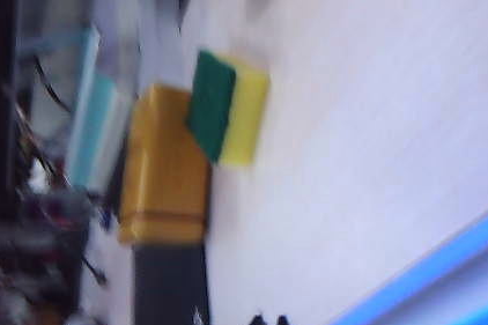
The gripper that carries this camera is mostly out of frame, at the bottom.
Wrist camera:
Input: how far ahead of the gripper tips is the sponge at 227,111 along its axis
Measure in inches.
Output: about 10.2 in
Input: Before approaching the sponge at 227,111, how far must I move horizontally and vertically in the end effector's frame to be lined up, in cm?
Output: left 6.1 cm, down 11.0 cm
